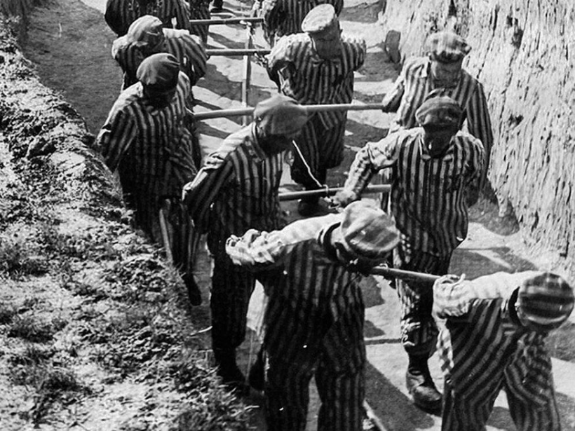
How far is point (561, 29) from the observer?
9.26 m

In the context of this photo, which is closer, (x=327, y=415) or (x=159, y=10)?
(x=327, y=415)

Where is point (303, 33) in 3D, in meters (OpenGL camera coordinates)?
(0.13, 1.50, -9.73)

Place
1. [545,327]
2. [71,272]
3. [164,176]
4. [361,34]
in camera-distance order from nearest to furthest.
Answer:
[545,327], [71,272], [164,176], [361,34]

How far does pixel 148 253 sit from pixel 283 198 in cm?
154

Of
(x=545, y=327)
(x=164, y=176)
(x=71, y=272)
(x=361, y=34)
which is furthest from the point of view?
(x=361, y=34)

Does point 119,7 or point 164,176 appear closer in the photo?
point 164,176

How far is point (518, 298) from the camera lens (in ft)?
18.3

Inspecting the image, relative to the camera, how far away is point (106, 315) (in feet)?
20.4

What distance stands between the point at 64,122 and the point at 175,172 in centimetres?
90

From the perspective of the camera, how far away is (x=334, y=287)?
608 centimetres

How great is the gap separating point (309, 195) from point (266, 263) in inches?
97.0

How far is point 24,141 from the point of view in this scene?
815 cm

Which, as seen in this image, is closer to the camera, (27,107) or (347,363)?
(347,363)

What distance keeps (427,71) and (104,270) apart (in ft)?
9.69

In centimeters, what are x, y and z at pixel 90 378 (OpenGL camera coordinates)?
(-95, -79, -570)

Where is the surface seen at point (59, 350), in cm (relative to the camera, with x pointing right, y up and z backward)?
(-114, -68, -592)

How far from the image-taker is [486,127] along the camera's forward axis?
824 cm

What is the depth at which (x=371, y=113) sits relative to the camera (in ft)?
40.1

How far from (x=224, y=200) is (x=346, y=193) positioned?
816 millimetres

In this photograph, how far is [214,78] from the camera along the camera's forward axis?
1324 cm

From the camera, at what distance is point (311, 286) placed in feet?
20.0

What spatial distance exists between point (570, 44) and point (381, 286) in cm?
239
